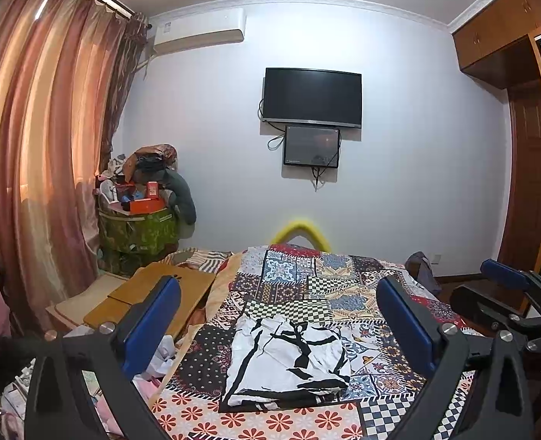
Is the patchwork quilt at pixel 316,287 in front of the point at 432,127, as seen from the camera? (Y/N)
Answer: Y
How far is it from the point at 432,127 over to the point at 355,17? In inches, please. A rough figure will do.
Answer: 46 inches
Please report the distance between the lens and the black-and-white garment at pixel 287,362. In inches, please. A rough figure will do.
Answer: 16 inches
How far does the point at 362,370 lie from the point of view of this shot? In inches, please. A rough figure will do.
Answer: 14 inches
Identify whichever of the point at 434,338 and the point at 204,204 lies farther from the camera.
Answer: The point at 204,204
